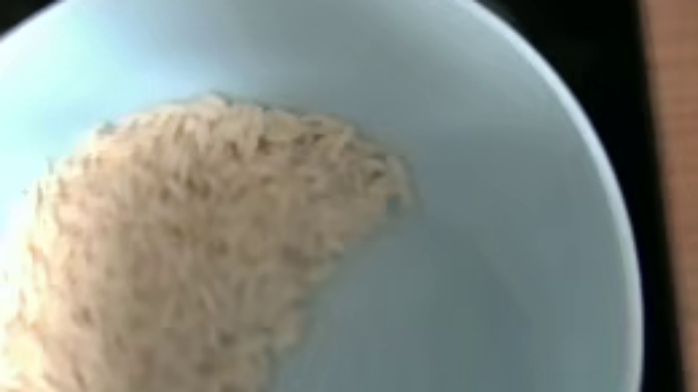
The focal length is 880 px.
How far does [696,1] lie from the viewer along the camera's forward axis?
179mm

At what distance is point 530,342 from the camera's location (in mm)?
138

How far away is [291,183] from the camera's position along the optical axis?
6.15 inches

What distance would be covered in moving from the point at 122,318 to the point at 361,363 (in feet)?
0.142

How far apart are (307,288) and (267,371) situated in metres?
0.017

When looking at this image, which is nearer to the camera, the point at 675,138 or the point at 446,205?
the point at 446,205

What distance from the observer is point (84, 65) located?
14.8 cm

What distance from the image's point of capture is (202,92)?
0.158 metres

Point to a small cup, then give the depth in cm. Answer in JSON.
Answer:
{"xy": [441, 350], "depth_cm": 14.8}

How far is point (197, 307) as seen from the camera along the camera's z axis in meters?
0.156

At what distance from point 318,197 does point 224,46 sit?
30 millimetres

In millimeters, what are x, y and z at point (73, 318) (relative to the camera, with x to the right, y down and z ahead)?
(-48, 22, 155)

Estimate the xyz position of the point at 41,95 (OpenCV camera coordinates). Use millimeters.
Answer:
(-50, -16, 148)

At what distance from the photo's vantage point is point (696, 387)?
16.6cm

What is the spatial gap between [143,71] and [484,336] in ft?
0.239

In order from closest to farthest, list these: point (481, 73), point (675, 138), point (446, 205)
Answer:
point (481, 73), point (446, 205), point (675, 138)

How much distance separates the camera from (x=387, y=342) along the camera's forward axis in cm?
15.2
